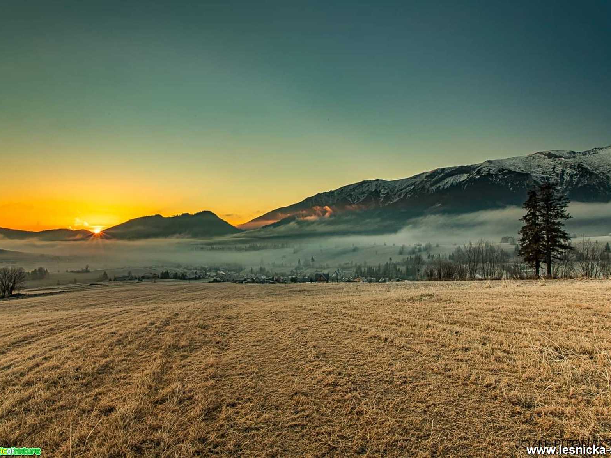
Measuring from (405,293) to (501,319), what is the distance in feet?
37.6

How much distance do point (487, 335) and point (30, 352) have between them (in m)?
20.0

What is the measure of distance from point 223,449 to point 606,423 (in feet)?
26.8

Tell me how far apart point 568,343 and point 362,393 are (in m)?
7.75

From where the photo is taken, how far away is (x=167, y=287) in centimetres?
5438

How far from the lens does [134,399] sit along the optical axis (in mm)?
8551

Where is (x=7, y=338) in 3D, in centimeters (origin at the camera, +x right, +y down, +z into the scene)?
(-1647, 613, 1686)

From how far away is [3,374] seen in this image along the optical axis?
1107 cm

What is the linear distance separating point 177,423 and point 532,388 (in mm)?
9162

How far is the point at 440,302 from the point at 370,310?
5133 millimetres

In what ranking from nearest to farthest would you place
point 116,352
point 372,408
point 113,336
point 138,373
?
point 372,408
point 138,373
point 116,352
point 113,336

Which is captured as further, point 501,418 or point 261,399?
point 261,399

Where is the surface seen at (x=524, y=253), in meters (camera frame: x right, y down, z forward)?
(37.04, 4.41, 48.34)

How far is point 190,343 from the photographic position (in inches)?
548

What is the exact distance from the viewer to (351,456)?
5964 mm

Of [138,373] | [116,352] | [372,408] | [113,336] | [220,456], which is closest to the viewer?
[220,456]

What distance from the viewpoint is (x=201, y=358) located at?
11.9m

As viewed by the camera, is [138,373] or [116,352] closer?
[138,373]

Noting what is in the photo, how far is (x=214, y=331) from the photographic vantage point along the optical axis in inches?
630

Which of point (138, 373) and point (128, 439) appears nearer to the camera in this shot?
point (128, 439)

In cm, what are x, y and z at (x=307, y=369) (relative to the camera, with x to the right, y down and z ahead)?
(8, 484, 1001)

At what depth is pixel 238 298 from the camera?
105 feet

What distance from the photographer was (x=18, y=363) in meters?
12.2
